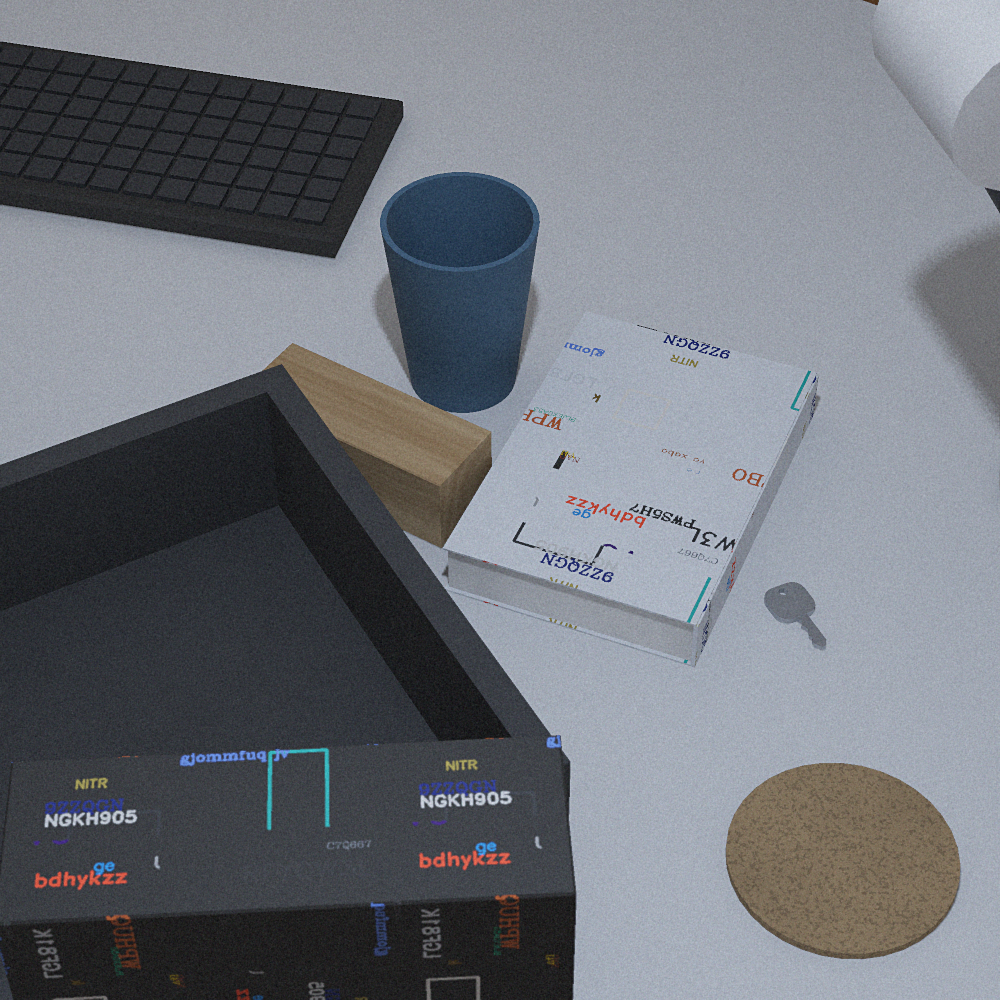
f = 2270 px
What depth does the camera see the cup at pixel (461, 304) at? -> approximately 1.052 m
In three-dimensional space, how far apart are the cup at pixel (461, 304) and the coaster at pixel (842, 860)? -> approximately 0.313 m
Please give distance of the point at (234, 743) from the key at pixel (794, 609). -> approximately 0.256 m
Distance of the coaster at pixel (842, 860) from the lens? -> approximately 0.919 m
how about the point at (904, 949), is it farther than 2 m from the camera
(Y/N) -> N
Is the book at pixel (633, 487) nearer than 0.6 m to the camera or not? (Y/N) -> N
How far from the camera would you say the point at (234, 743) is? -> approximately 0.964 m
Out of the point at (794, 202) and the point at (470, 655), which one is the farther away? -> the point at (794, 202)
